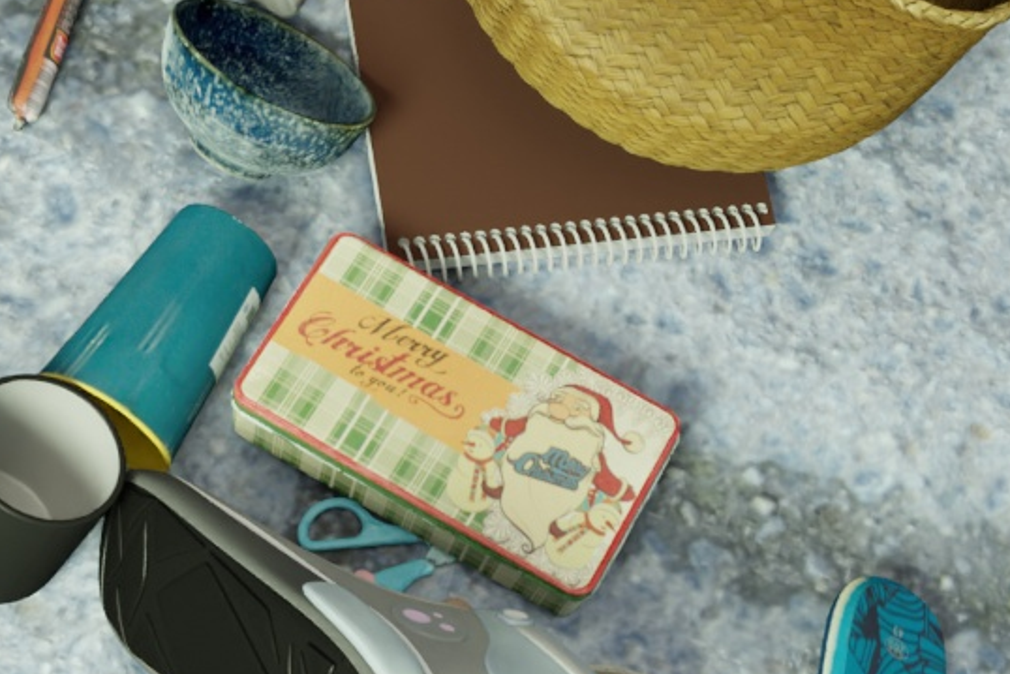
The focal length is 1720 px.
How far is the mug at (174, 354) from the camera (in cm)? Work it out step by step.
Opposite edges: (261, 237), (109, 415)
True span ≈ 11.6 cm
Span in the image = √((261 - 109)² + (415 - 237)²) = 234 px
Distance = focal length · true span / span in the image = 1720 · 11.6 / 234 = 85.3 cm
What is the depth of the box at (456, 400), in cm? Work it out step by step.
Opposite edges: (272, 323), (633, 524)
True span ≈ 20.7 cm
Span in the image = √((633 - 272)² + (524 - 323)²) = 413 px
Distance = focal length · true span / span in the image = 1720 · 20.7 / 413 = 86.2 cm
